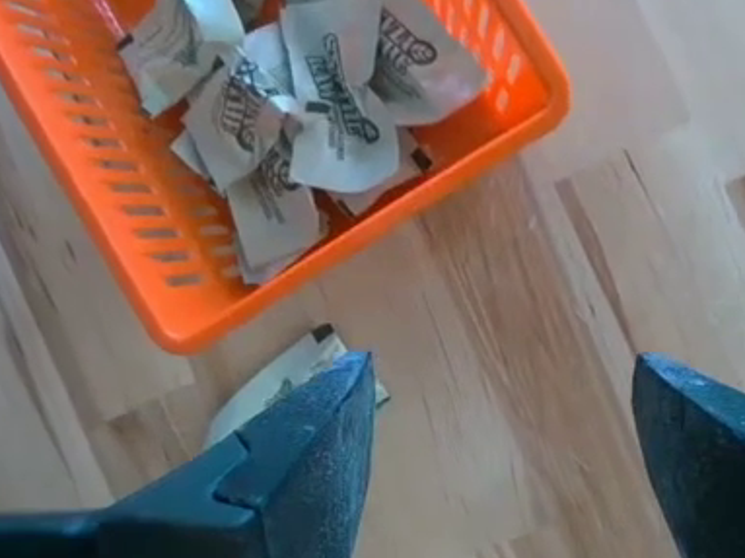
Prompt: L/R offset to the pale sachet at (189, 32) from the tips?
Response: left by 8.7 centimeters

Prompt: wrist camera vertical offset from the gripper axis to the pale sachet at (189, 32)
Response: up by 5.6 centimeters

